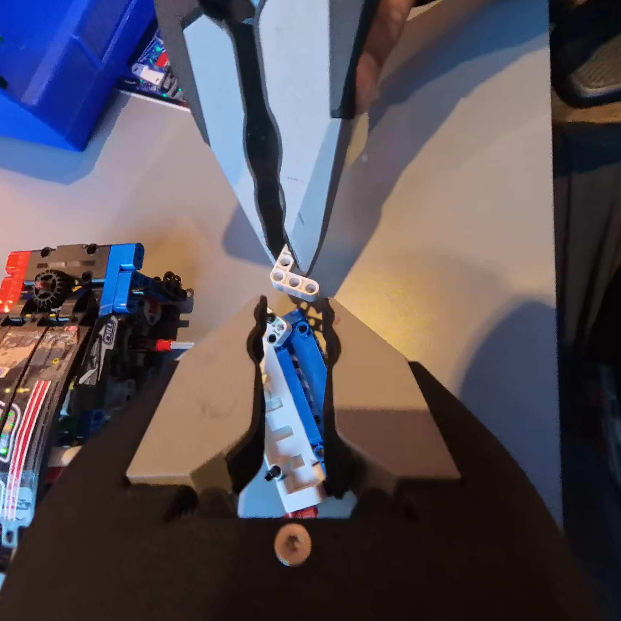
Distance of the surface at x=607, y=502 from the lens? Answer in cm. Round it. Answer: 21 centimetres.
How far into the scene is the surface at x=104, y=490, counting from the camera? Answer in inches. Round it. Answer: 2 inches.
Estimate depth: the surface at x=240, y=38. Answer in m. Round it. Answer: 0.12 metres.
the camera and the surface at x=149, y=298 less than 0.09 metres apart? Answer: No.
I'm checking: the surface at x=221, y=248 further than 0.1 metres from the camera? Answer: Yes.
